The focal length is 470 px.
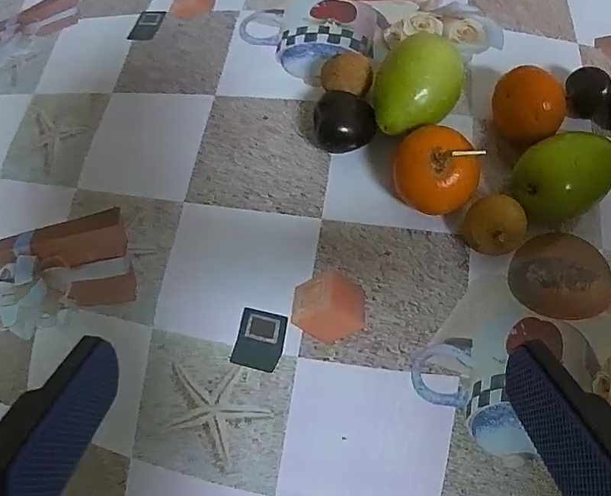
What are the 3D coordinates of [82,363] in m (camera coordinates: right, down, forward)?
(-0.048, 0.026, 0.092)

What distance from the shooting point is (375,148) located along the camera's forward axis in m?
0.217

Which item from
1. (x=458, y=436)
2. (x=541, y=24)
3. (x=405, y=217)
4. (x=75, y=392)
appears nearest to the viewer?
(x=75, y=392)

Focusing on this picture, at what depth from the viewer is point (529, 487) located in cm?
16.3

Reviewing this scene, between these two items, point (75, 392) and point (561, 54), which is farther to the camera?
point (561, 54)

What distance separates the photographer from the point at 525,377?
0.102m

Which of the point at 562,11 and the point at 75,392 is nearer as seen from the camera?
the point at 75,392

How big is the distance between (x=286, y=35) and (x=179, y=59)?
6.4cm

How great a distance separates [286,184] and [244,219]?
0.085 ft

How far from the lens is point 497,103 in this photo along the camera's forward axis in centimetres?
19.5

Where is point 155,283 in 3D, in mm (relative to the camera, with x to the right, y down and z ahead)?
(-69, 17, 209)

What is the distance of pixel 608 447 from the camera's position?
0.218 ft

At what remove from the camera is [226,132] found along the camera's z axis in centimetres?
22.9

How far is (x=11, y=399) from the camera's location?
20.1 cm

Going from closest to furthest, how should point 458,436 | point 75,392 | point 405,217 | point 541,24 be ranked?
point 75,392
point 458,436
point 405,217
point 541,24

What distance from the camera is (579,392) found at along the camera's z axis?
83mm

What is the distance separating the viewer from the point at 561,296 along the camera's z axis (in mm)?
184

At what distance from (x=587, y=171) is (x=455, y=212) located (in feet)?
0.205

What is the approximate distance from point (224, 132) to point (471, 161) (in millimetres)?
122

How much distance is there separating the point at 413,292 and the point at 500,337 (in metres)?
0.043

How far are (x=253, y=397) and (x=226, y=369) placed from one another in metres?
0.017

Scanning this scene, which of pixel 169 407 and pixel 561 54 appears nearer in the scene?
pixel 169 407

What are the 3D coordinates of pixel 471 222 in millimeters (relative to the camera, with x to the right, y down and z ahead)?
(68, -9, 183)
